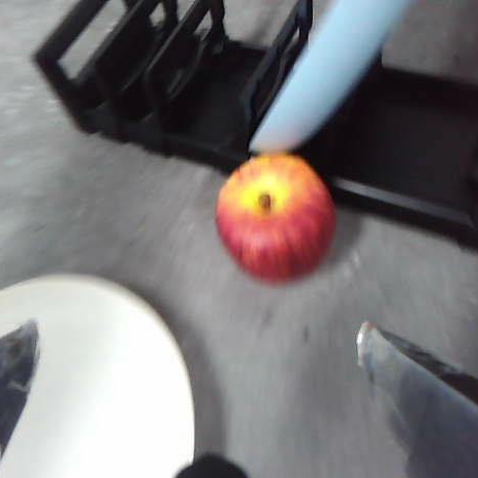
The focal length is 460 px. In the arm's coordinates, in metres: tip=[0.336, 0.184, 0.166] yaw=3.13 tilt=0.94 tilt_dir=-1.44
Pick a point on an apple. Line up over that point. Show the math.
Apple: at (275, 215)
Where the gripper would land: (249, 434)
Offset right in the picture ~ 0.024 m
Offset up in the picture ~ 0.098 m
Picture right, in the arm's axes = (cos(yaw), sin(yaw)) = (cos(3.13), sin(3.13)) = (-1.000, 0.012)
Picture up, in the arm's axes = (-sin(yaw), cos(yaw)) = (-0.012, -1.000)
Move = offset right * picture right + offset up * picture up = 0.024 * (-1.000, 0.012) + 0.098 * (-0.012, -1.000) = (-0.025, -0.098) m
New position = tip + move = (0.336, 0.184) + (-0.025, -0.098) = (0.311, 0.086) m
Distance to move = sqrt((-0.025)**2 + (-0.098)**2) = 0.101 m
Already lined up (within 0.02 m)? 0.101 >= 0.02, so no
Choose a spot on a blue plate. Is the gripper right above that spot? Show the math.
Blue plate: at (329, 62)
Where the gripper would land: (249, 434)
Offset right in the picture ~ 0.051 m
Offset up in the picture ~ 0.117 m
Picture right, in the arm's axes = (cos(yaw), sin(yaw)) = (cos(3.13), sin(3.13)) = (-1.000, 0.012)
Picture up, in the arm's axes = (-sin(yaw), cos(yaw)) = (-0.012, -1.000)
Move = offset right * picture right + offset up * picture up = 0.051 * (-1.000, 0.012) + 0.117 * (-0.012, -1.000) = (-0.052, -0.116) m
New position = tip + move = (0.336, 0.184) + (-0.052, -0.116) = (0.284, 0.068) m
Distance to move = sqrt((-0.052)**2 + (-0.116)**2) = 0.127 m
Lined up (within 0.02 m)? 0.127 >= 0.02, so no
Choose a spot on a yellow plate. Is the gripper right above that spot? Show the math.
Yellow plate: at (60, 383)
Where the gripper would land: (249, 434)
Offset right in the picture ~ -0.119 m
Offset up in the picture ~ 0.034 m
Picture right, in the arm's axes = (cos(yaw), sin(yaw)) = (cos(3.13), sin(3.13)) = (-1.000, 0.012)
Picture up, in the arm's axes = (-sin(yaw), cos(yaw)) = (-0.012, -1.000)
Move = offset right * picture right + offset up * picture up = -0.119 * (-1.000, 0.012) + 0.034 * (-0.012, -1.000) = (0.119, -0.035) m
New position = tip + move = (0.336, 0.184) + (0.119, -0.035) = (0.455, 0.149) m
Distance to move = sqrt(0.119**2 + (-0.035)**2) = 0.124 m
Lined up (within 0.02 m)? 0.124 >= 0.02, so no
